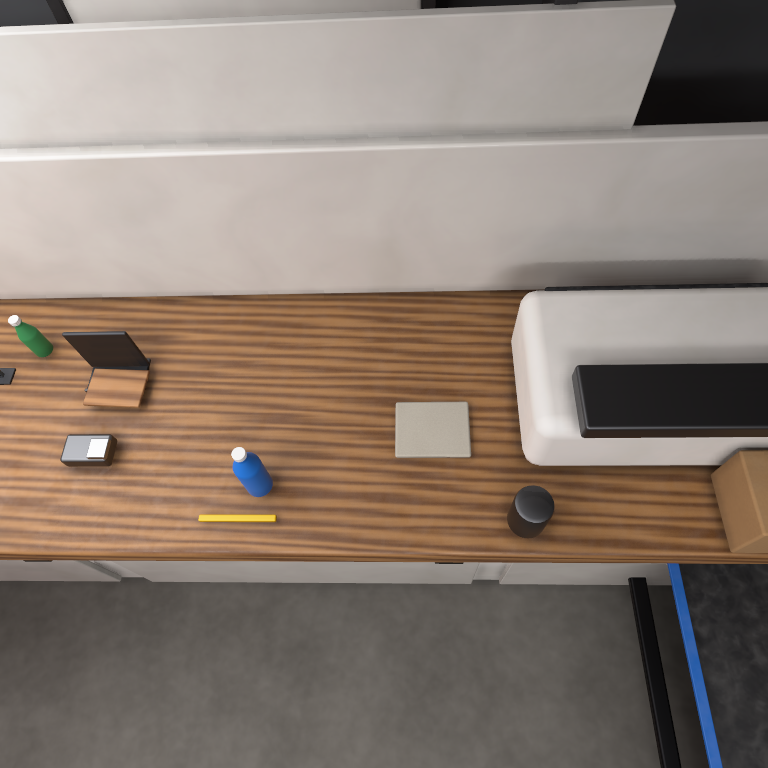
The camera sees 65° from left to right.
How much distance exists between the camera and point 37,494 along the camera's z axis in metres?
1.755

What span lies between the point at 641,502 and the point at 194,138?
1.539 m

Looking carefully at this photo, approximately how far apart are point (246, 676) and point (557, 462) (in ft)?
5.086

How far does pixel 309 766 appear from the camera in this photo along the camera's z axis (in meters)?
2.204

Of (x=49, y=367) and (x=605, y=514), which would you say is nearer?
(x=605, y=514)

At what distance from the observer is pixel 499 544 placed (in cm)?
161.9

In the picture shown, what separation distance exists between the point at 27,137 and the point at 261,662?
197.6 centimetres

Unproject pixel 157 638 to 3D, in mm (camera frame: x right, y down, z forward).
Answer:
(-921, 1035, 2443)

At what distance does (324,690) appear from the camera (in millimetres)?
2322

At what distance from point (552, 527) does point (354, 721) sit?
48.26 inches

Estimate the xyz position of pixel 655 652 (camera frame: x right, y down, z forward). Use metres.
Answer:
(0.963, 0.952, 2.130)

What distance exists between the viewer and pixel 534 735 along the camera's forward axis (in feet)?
7.268

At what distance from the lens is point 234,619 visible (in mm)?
2464

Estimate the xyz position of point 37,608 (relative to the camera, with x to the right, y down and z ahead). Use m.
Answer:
(-1.456, 0.943, 2.524)

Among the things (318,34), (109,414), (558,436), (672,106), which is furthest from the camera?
(672,106)

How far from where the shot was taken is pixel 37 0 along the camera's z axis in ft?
6.024

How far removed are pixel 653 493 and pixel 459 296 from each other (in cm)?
85.4

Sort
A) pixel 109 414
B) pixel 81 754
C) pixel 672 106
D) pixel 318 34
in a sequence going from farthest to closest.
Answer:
pixel 81 754
pixel 672 106
pixel 109 414
pixel 318 34

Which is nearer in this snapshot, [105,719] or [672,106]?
[672,106]

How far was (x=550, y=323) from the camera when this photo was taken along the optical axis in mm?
1631

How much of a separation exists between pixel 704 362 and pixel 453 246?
2.522 ft

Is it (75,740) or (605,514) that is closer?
(605,514)

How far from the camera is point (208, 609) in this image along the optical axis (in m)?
2.488
